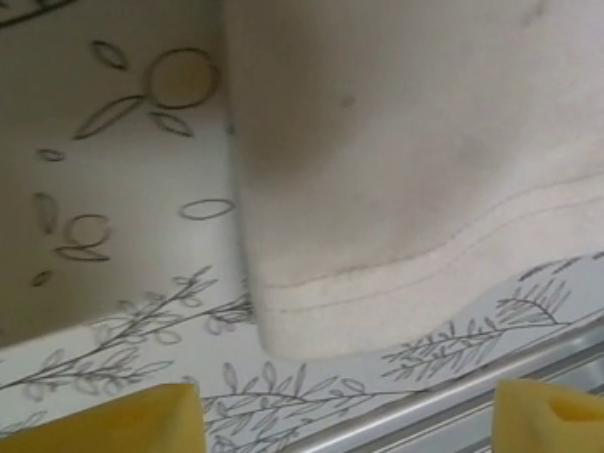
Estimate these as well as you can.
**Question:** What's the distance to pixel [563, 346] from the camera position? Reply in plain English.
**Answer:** The camera is 18.7 centimeters from pixel [563, 346].

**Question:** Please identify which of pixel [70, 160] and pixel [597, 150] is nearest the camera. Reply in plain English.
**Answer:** Going with pixel [70, 160].

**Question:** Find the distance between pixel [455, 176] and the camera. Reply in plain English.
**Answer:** Around 11.2 centimeters.

